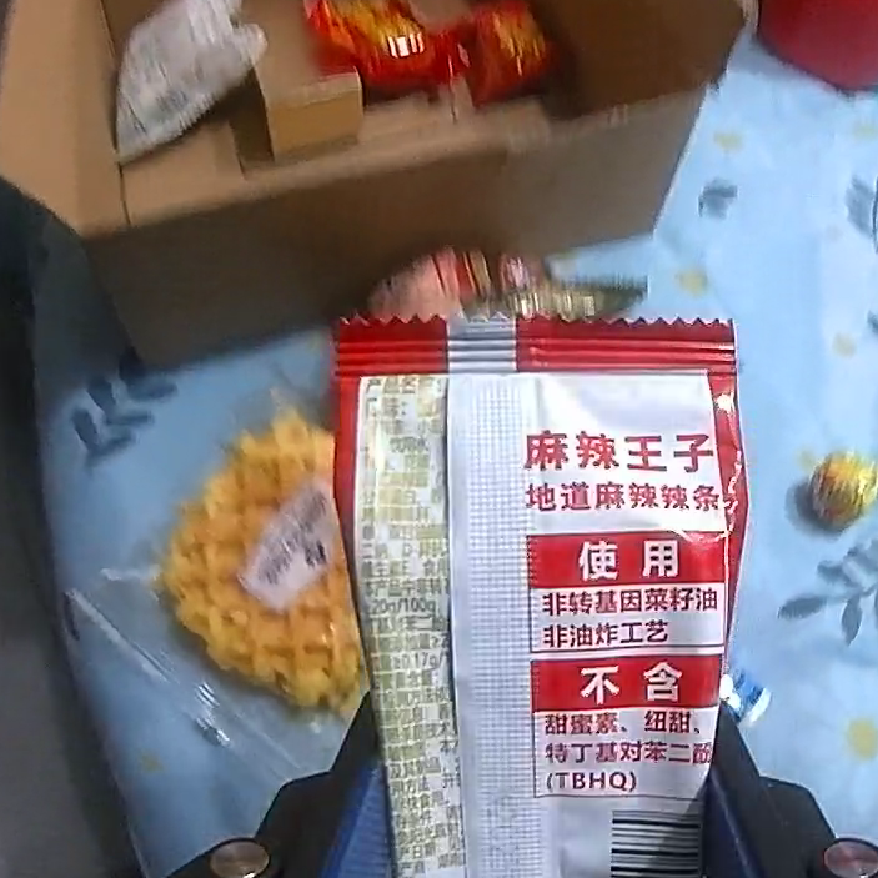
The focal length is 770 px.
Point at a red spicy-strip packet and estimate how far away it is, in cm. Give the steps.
Position in the image: (540, 617)
Edges: (379, 728), (718, 723)
Size in pixels = √((718 − 379)² + (728 − 723)²) = 339 px
Physical size ≈ 4.6 cm
Depth = focal length × physical size / size in pixels = 770 × 4.6 / 339 = 10.4 cm
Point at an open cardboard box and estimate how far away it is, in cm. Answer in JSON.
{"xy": [364, 219], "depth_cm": 24.2}
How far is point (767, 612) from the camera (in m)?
0.265
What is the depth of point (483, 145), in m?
0.229
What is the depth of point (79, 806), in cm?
45.5
